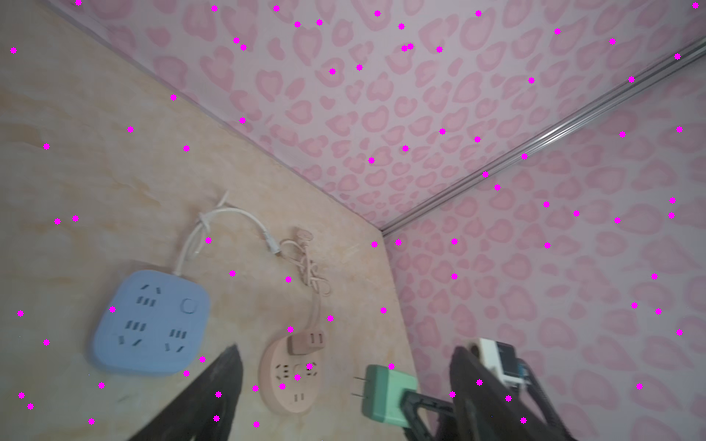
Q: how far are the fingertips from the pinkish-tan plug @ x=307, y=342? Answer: 29.4cm
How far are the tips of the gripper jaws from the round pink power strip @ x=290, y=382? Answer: 32.7cm
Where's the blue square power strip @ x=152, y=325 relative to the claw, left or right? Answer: Left
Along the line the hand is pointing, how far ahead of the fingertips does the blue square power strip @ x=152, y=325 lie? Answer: 12.7cm
